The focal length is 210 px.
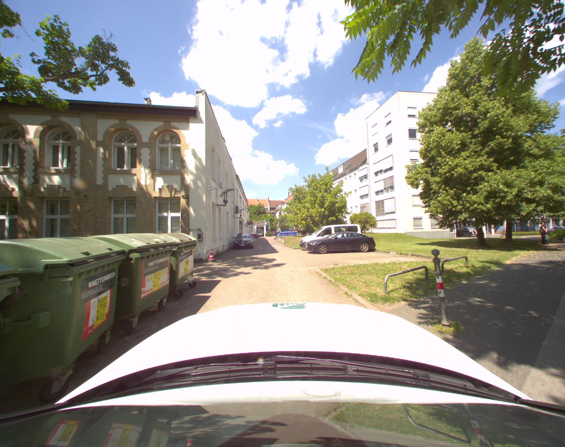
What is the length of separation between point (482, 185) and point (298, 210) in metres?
15.8

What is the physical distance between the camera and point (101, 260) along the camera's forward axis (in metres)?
2.38

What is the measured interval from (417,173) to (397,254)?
7.43 metres

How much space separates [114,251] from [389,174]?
34418 millimetres

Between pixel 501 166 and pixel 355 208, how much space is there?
2650 cm

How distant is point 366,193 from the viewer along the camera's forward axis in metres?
36.5

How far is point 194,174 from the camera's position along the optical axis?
10.7 metres

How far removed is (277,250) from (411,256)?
9.52 metres

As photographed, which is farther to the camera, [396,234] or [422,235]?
[422,235]

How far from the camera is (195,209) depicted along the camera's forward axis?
423 inches

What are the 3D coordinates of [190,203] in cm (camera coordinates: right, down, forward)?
(-488, -93, 1073)

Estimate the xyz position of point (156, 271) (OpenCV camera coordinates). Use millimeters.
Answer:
(-2230, 838, 3617)

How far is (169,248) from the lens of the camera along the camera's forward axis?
13.3ft

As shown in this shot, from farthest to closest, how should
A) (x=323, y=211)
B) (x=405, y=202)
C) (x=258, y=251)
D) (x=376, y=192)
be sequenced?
(x=376, y=192), (x=405, y=202), (x=323, y=211), (x=258, y=251)

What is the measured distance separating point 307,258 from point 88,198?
11100 mm

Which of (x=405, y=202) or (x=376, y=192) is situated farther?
(x=376, y=192)

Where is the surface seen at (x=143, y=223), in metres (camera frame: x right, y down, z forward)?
(-7.10, 0.04, 10.53)

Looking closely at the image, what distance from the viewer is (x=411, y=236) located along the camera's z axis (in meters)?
26.4

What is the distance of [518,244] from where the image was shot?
52.8 ft

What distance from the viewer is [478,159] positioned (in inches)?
492

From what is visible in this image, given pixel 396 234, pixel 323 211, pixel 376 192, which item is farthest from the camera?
pixel 376 192

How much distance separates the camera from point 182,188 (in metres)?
10.8
